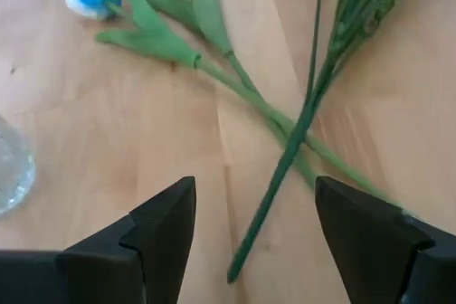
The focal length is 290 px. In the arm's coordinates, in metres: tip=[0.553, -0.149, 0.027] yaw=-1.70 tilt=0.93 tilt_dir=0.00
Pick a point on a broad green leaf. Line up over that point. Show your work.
Broad green leaf: pixel (161, 45)
Where the gripper would land: (262, 217)
Error right in the picture ≈ -0.055 m
Error up in the picture ≈ 0.108 m
Picture right, in the arm's axes = (cos(yaw), sin(yaw)) = (cos(-1.70), sin(-1.70)) = (-0.129, -0.992)
Picture up, in the arm's axes = (-sin(yaw), cos(yaw)) = (0.992, -0.129)
Move = error right × picture right + error up × picture up = -0.055 × (-0.129, -0.992) + 0.108 × (0.992, -0.129) = (0.114, 0.041) m
Goal = tip + move = (0.553, -0.149) + (0.114, 0.041) = (0.667, -0.108) m
Length of the move = √(0.114² + 0.041²) = 0.121 m
Lined up to begin with (within 0.02 m)? 0.121 ≥ 0.02, so no
